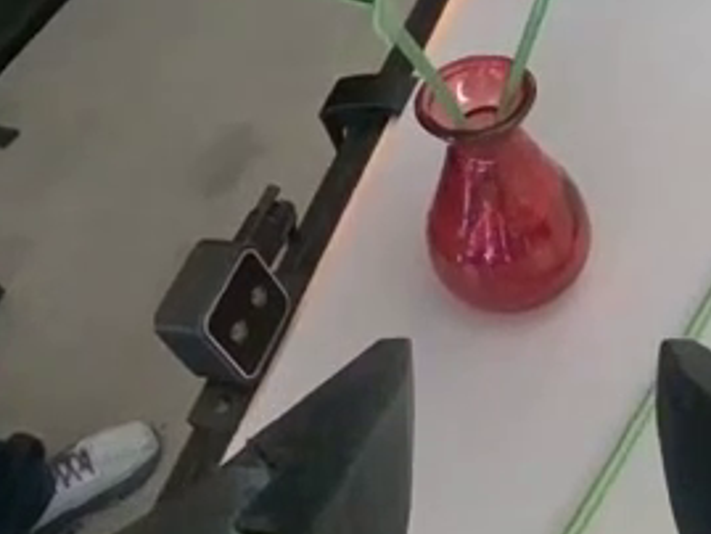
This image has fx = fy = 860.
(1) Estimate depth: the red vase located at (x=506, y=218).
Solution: 32.8 centimeters
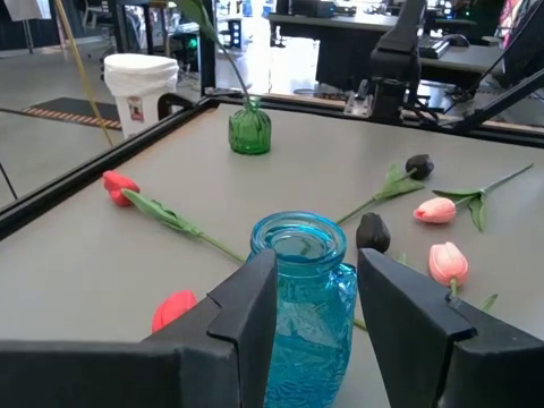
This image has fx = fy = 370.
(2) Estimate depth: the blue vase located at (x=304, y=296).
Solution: 16.8 centimeters
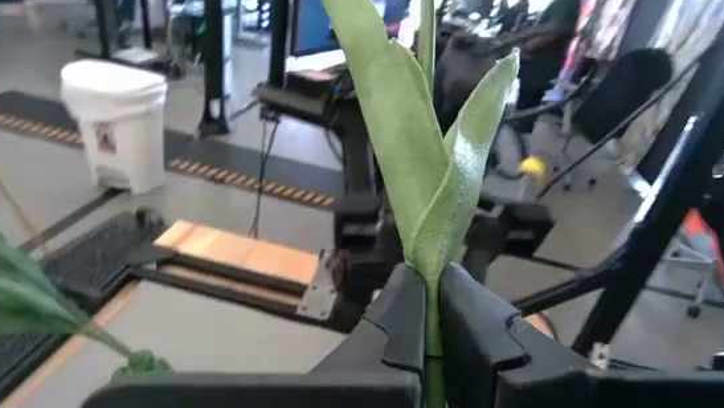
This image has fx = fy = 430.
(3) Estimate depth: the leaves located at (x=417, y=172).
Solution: 9.8 centimeters
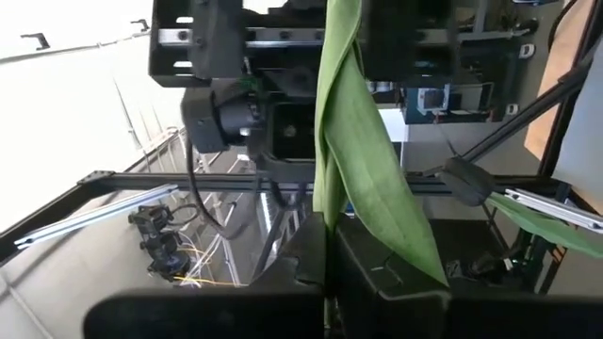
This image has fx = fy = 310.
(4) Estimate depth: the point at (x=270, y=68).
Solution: 18.1 centimeters
